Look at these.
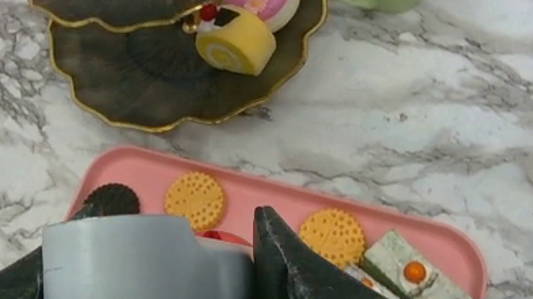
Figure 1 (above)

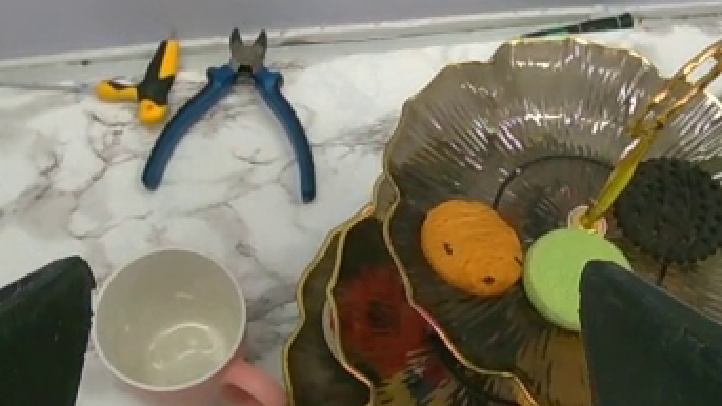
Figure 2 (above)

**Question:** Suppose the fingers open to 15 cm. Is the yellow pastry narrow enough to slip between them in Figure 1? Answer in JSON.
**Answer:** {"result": true}

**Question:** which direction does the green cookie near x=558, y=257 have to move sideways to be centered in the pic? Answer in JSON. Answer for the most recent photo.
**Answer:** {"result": "left"}

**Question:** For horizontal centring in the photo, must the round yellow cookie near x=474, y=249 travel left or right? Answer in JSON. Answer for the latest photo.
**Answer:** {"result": "left"}

